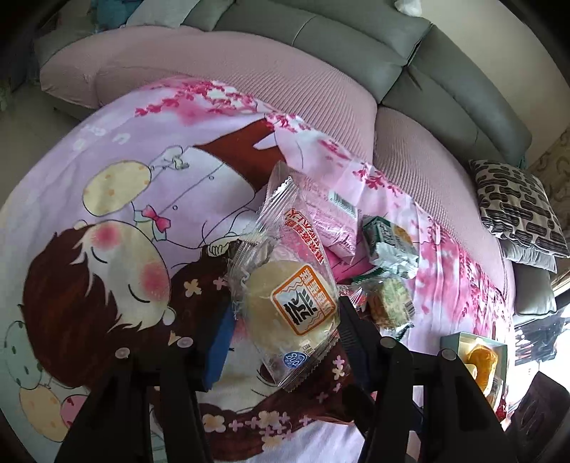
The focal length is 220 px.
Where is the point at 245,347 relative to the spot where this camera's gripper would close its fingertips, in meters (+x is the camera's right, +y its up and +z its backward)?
(-0.028, -0.039, -0.014)

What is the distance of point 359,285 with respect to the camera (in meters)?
0.199

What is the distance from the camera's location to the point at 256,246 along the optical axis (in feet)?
0.366

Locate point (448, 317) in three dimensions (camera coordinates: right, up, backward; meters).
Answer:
(0.234, -0.103, -0.234)

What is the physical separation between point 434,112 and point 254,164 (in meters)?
0.840

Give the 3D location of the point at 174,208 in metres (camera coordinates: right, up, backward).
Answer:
(-0.088, 0.029, -0.158)

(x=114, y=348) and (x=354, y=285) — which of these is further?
(x=354, y=285)

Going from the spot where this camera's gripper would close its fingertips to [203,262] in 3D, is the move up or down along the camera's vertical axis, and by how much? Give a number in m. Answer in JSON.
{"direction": "up", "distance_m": 0.022}

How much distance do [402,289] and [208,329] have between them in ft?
0.621

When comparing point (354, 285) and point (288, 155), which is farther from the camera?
point (288, 155)

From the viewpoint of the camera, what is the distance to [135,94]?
0.201 meters

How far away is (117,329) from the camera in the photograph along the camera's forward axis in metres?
0.113

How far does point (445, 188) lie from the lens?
0.404 m

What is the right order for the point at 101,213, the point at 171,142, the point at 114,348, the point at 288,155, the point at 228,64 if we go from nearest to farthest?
the point at 114,348 → the point at 101,213 → the point at 171,142 → the point at 288,155 → the point at 228,64

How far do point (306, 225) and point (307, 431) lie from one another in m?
0.161

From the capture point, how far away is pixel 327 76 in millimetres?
487

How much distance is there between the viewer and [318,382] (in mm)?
150

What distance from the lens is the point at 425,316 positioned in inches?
8.56

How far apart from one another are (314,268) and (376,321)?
120 mm

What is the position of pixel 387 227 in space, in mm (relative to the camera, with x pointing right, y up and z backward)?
(112, 20, -220)

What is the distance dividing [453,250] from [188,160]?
0.414 m

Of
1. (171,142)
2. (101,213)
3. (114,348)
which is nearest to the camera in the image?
(114,348)

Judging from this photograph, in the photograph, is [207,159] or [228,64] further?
[228,64]

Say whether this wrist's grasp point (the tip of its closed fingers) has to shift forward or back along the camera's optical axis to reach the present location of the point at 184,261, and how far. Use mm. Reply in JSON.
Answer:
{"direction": "forward", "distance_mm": 20}

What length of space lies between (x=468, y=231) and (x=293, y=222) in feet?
1.625

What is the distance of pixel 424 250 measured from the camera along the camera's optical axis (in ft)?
0.870

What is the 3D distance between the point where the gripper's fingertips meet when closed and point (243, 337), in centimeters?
4.7
